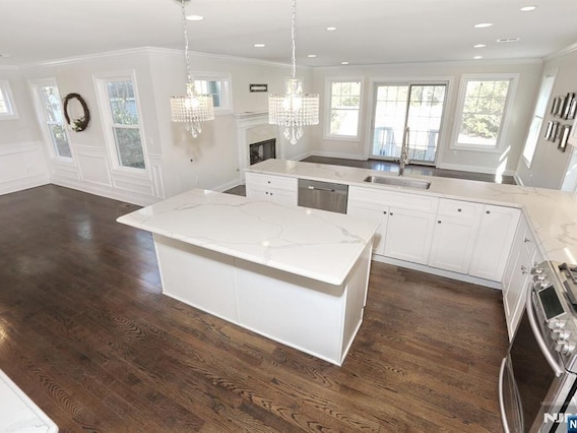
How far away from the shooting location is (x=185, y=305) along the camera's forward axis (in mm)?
2769

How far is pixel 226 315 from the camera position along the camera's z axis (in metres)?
2.58

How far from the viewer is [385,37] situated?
367 cm

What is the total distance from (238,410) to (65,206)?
4908 mm

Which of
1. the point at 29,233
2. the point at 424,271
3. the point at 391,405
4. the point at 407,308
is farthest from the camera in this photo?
the point at 29,233

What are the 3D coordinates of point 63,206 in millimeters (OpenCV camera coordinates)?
(-3778, -162, 5121)

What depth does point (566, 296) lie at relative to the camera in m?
1.42

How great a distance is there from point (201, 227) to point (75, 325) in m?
1.44

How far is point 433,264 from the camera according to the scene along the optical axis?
3.19 meters

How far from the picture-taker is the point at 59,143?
6130 millimetres

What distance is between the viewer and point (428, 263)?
3214 millimetres

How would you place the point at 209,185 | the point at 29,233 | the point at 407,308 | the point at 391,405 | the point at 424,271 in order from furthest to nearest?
1. the point at 209,185
2. the point at 29,233
3. the point at 424,271
4. the point at 407,308
5. the point at 391,405

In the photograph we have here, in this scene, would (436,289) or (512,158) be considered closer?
(436,289)

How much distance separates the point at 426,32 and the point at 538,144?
3234 mm

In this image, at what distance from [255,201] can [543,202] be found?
245cm

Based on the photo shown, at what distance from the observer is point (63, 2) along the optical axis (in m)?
2.04

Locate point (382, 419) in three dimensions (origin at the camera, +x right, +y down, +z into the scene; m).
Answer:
(0.55, 1.18, 1.83)

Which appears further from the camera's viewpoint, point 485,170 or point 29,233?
point 485,170

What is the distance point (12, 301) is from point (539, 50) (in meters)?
7.47

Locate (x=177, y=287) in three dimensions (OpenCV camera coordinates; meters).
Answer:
(-1.00, 0.64, 2.78)

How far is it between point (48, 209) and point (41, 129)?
7.14 feet

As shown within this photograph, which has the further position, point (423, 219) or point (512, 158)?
point (512, 158)

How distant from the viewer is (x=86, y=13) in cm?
234
